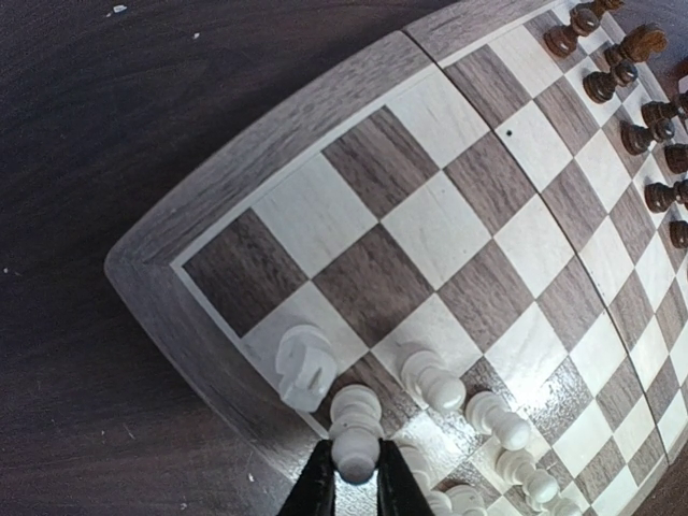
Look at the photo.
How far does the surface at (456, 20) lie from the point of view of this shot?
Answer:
0.125 meters
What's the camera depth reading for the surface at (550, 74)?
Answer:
0.131 meters
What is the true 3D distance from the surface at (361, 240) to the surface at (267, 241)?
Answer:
0.031 meters
